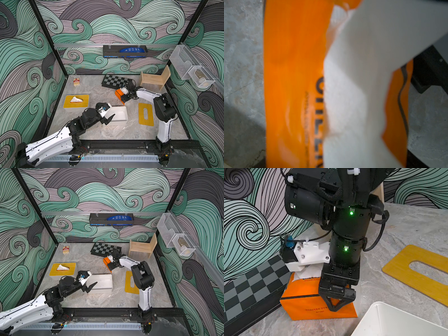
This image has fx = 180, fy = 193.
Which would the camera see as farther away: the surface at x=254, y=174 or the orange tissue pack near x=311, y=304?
the surface at x=254, y=174

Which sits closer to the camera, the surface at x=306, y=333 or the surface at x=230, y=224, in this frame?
the surface at x=306, y=333

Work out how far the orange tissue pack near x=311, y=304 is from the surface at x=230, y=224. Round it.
approx. 0.39 m

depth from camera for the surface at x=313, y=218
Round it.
approx. 0.29 m

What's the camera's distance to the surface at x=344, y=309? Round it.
approx. 0.36 m

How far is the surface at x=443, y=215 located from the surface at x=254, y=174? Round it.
approx. 0.60 m

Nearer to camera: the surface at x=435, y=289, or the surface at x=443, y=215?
the surface at x=435, y=289

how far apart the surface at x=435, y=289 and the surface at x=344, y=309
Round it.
approx. 0.20 m

